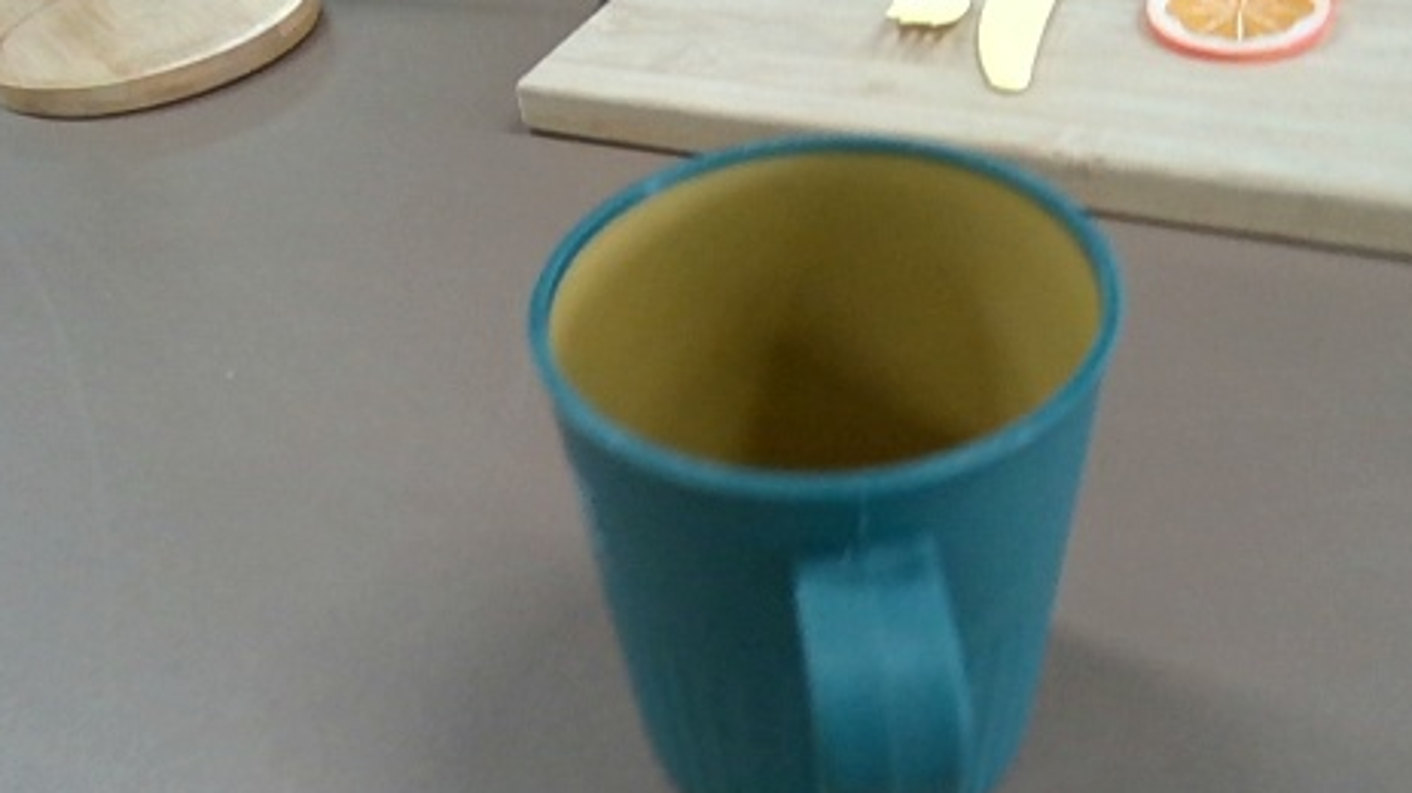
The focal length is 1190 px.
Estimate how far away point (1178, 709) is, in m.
0.225
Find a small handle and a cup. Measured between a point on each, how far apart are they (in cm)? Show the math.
Small handle: at (879, 623), depth: about 13.7 cm
Cup: at (824, 349), depth: about 21.0 cm
Gap in the image plane: about 4.6 cm
Depth gap = 21.0 - 13.7 = 7.3 cm
Distance = sqrt(gap in the image plane^2 + depth gap^2) = sqrt(4.6^2 + 7.3^2) = 8.6 cm
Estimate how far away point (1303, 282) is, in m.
0.312
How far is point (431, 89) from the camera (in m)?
0.438
